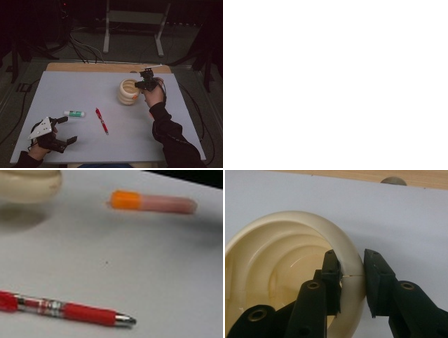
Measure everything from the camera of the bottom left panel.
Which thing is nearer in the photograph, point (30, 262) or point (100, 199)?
point (30, 262)

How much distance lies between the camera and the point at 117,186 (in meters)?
0.555

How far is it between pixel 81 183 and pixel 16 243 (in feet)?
0.746

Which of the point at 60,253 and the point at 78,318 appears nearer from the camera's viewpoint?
the point at 78,318

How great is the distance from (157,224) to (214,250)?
76mm

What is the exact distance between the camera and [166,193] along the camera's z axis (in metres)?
0.566

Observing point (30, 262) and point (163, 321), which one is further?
point (30, 262)

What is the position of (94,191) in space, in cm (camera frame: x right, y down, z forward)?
(-2.8, -9.2, 51.8)

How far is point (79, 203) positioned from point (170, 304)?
0.219 meters

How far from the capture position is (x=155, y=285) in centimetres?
32.5

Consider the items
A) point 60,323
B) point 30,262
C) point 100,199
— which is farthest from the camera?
point 100,199

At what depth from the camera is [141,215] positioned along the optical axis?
18.33 inches

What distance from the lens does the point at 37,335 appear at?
0.237 m

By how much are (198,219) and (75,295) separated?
261 mm

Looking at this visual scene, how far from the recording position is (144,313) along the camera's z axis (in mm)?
284

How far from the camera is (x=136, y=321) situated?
26.4 cm

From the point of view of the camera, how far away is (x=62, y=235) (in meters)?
0.376

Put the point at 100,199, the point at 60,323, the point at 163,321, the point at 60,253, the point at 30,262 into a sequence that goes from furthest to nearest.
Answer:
the point at 100,199 > the point at 60,253 > the point at 30,262 > the point at 163,321 > the point at 60,323

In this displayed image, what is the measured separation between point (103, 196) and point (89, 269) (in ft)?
0.670

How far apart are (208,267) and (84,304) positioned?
0.154 meters

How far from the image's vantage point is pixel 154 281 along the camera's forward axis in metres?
0.328

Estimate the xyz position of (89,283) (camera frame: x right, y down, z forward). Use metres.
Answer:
(-0.021, 0.026, 0.306)

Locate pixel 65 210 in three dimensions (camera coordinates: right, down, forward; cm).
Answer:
(-6.0, -5.5, 43.8)
